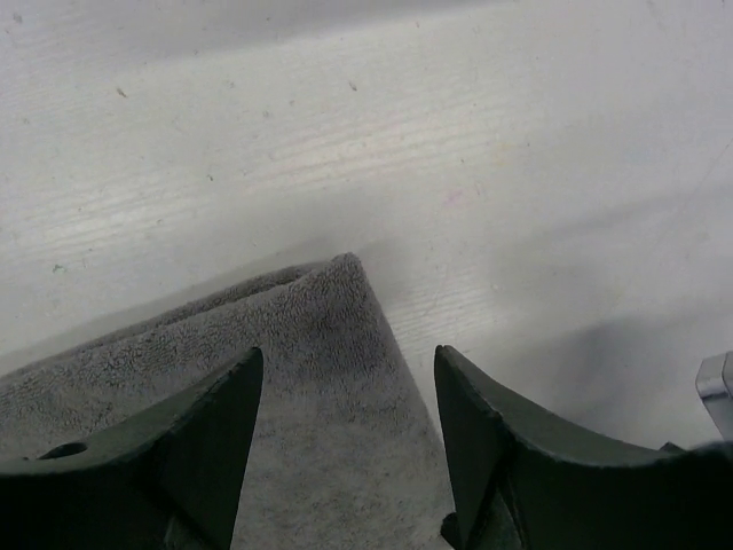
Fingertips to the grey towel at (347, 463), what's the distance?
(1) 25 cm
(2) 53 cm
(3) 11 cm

3

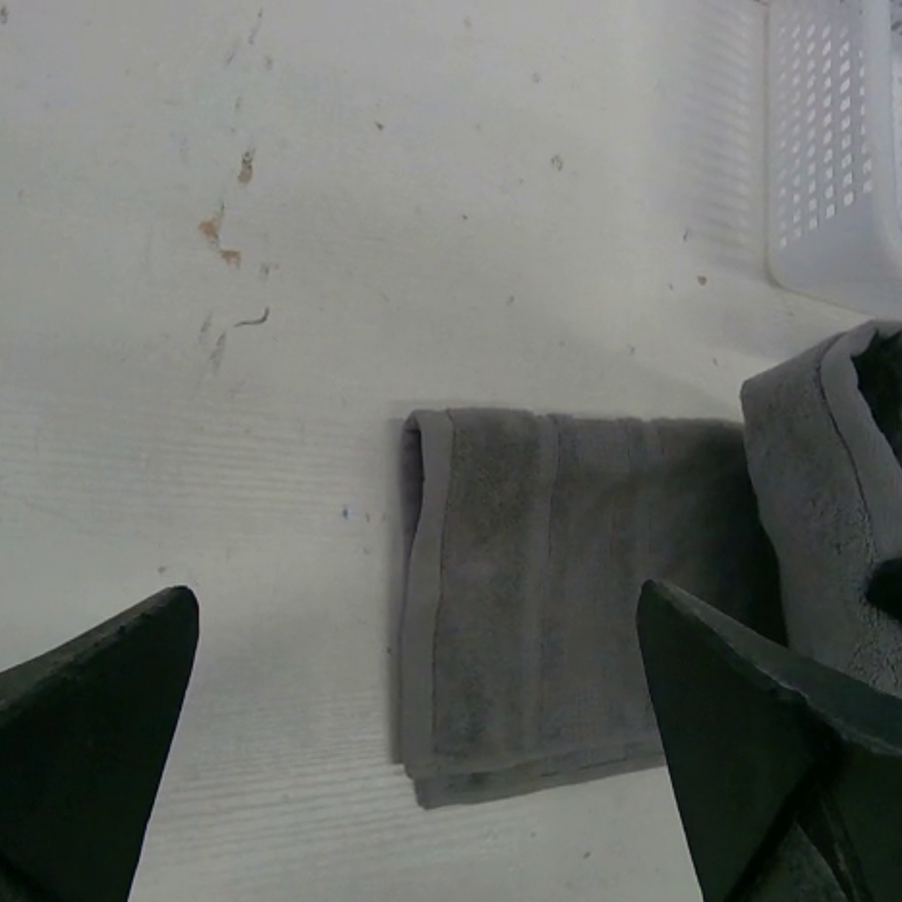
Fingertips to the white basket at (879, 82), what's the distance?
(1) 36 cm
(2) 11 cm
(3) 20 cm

1

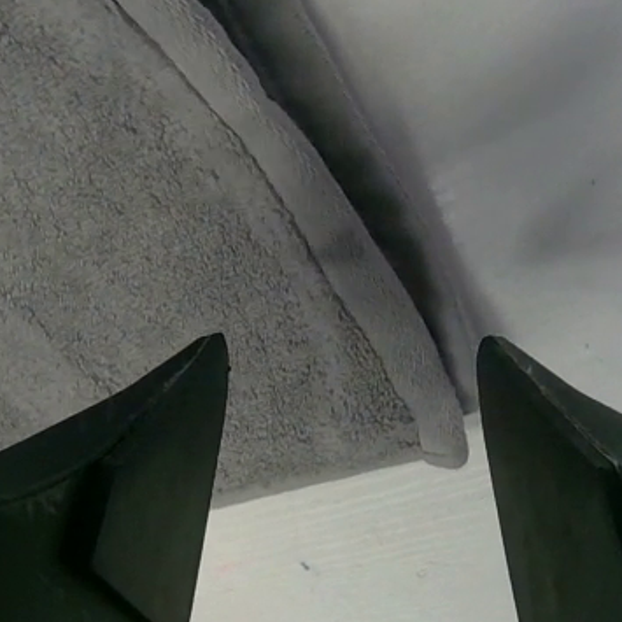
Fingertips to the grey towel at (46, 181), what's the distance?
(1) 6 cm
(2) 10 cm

2

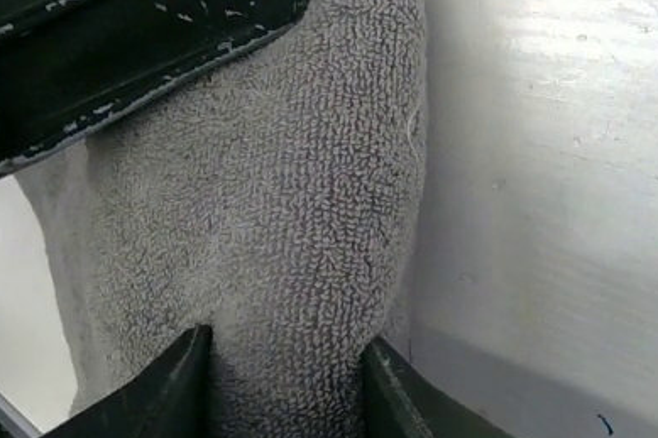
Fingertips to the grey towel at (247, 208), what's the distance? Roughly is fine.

3 cm

